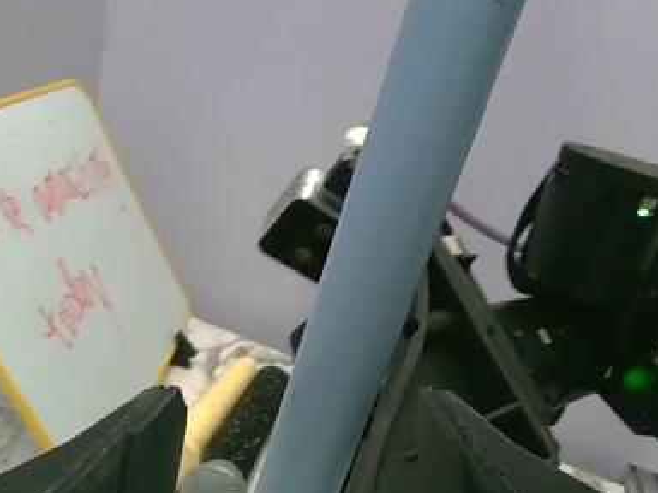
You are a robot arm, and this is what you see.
Measured from the camera, the surface at (576,461) is 30.8 in away.
Relative to the camera, the surface at (24,216) sits at a depth of 20.1 in.
The photo places the surface at (122,47) at a depth of 31.3 in.
Of the surface at (119,142) and the surface at (645,141), the one with the larger depth is the surface at (119,142).
In camera coordinates, the surface at (125,84) has a depth of 31.7 in.
The surface at (533,185) sits 28.3 in from the camera.
